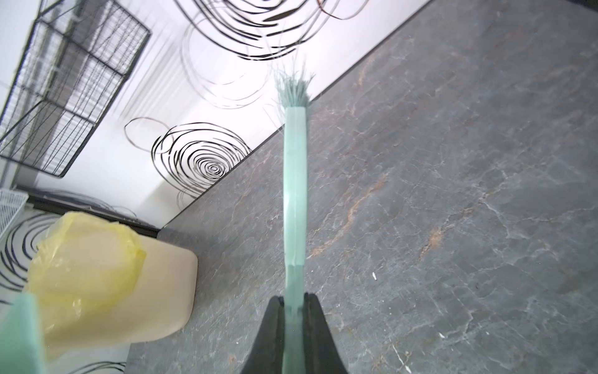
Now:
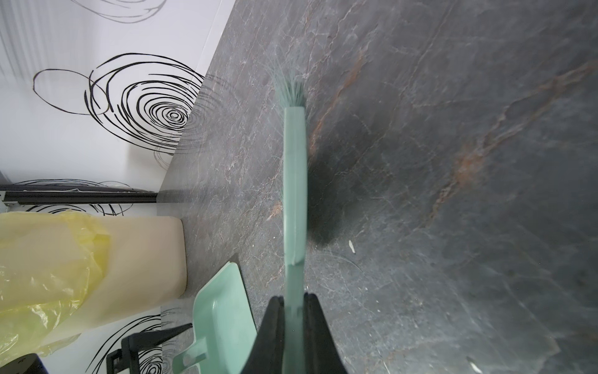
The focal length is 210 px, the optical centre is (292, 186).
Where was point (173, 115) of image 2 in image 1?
[213, 168]
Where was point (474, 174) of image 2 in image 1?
[437, 241]
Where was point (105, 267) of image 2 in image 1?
[136, 280]
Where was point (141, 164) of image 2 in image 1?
[162, 199]
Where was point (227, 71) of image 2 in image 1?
[281, 154]
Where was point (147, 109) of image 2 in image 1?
[195, 159]
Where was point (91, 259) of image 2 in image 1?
[130, 270]
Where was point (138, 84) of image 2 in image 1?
[201, 142]
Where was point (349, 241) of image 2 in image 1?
[373, 273]
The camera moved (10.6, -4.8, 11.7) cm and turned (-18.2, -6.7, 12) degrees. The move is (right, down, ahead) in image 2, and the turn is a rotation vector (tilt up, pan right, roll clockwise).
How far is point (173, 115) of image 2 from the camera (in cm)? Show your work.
Same point in image 1: (213, 168)
Lens distortion: small
Without the rotation = (213, 168) rotated by (18.2, 6.7, -12) degrees = (227, 115)
Parallax in x = 227 - 173 = 54 px
Pixels from centre = 227 - 292 = -65 px
Depth = (focal length · move right - pixels from centre · move ahead) / parallax = (210 · 10.6 - (-65) · 11.7) / 54 = (2226 - (-760.5)) / 54 = 2986.5 / 54 = 55.3 cm
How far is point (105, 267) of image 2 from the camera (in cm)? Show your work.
Same point in image 1: (136, 280)
Lens distortion: small
Without the rotation = (136, 280) rotated by (18.2, 6.7, -12) degrees = (196, 227)
Parallax in x = 196 - 105 = 91 px
Pixels from centre = 196 - 292 = -96 px
Depth = (focal length · move right - pixels from centre · move ahead) / parallax = (210 · 10.6 - (-96) · 11.7) / 91 = (2226 - (-1123.2)) / 91 = 3349.2 / 91 = 36.8 cm
